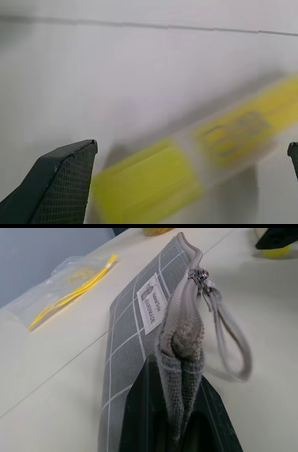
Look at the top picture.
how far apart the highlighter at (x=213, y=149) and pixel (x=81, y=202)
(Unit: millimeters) 52
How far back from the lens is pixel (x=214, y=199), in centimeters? 10.7
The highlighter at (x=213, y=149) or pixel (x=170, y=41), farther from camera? pixel (x=170, y=41)
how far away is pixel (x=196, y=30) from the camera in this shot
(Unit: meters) 0.154
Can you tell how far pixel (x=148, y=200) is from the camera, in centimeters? 9.4
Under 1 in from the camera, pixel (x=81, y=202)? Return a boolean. false
